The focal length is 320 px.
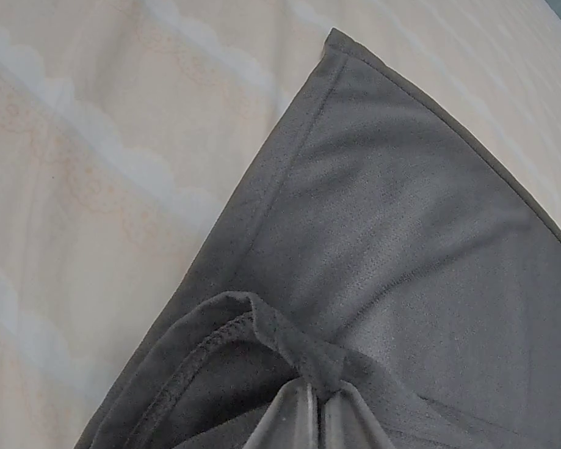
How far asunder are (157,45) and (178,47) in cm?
1.1

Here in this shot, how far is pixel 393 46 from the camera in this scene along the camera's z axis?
0.218 m

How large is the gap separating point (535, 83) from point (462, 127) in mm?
277

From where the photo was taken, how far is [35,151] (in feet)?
0.366

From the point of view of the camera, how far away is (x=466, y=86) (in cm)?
24.6

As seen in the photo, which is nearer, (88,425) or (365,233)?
(88,425)

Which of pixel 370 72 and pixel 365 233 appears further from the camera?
pixel 370 72

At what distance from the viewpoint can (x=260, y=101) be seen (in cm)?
15.8

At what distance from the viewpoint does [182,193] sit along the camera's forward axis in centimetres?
13.2

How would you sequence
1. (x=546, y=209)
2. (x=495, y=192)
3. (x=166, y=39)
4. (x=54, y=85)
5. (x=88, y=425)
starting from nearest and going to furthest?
(x=88, y=425) → (x=54, y=85) → (x=166, y=39) → (x=495, y=192) → (x=546, y=209)

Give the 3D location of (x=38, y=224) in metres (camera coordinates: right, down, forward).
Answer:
(-0.093, 0.000, 0.107)

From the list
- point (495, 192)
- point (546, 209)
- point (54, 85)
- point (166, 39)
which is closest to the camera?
point (54, 85)

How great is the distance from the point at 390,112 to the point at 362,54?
0.046 metres

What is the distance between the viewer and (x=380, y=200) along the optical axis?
0.535ft

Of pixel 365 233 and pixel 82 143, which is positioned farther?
pixel 365 233

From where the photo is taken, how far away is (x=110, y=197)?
12.0cm

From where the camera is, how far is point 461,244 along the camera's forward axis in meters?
0.178

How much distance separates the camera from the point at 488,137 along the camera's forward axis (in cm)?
23.6

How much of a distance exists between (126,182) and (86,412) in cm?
8.8

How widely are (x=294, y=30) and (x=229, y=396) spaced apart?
0.201 meters

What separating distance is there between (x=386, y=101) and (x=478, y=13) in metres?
0.316

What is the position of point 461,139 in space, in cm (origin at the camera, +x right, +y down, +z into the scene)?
(13.3, -6.4, 20.9)

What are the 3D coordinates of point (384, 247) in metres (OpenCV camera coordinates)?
(0.053, 0.012, 0.155)
